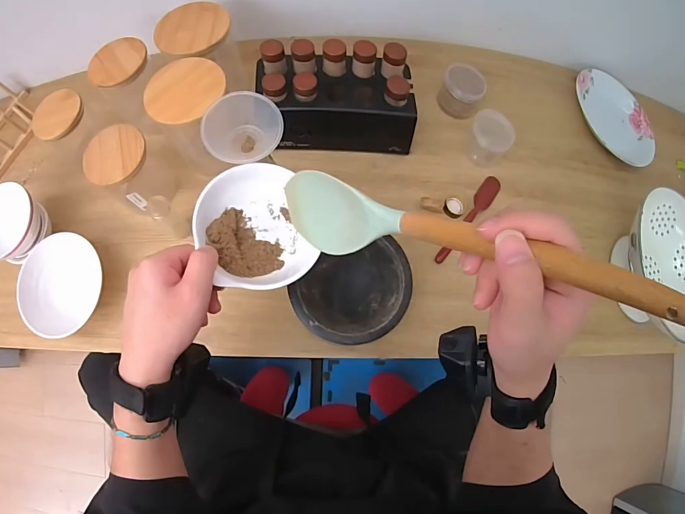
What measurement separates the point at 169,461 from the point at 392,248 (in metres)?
0.32

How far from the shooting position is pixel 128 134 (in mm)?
442

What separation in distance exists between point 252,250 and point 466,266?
199 millimetres

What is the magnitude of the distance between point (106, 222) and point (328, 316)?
350mm

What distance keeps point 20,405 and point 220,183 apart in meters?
1.53

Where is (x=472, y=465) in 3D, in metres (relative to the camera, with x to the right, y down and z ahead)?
(0.129, 0.178, 0.327)

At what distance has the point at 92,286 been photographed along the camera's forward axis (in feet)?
1.48

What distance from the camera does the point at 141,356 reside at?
0.904 ft

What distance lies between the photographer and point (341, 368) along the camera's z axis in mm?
1090

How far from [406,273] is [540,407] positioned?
23.2cm

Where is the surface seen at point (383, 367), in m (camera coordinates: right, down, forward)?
(0.118, 0.294, 1.094)

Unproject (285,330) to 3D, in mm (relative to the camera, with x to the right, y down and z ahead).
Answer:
(-75, 96, 532)

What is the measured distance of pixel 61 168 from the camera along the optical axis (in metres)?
0.55

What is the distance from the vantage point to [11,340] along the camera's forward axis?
48.2 centimetres

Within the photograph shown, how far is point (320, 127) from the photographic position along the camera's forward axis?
544mm

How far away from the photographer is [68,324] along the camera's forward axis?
0.45 meters

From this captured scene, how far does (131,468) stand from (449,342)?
27.7 centimetres

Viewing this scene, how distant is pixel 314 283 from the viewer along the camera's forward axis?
493mm
